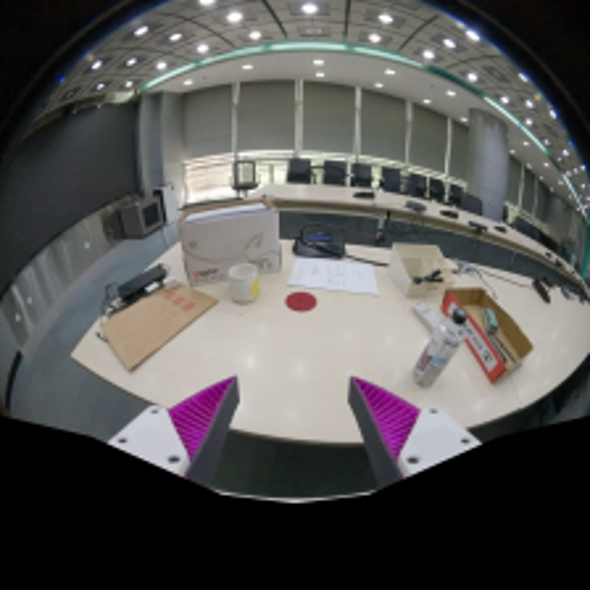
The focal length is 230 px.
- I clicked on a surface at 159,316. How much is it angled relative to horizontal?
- 1°.
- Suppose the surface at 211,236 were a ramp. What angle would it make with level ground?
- 88°.
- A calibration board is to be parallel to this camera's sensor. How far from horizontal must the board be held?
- 54°.
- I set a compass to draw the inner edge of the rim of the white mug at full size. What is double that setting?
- 76 millimeters.
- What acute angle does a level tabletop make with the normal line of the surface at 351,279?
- 89°.
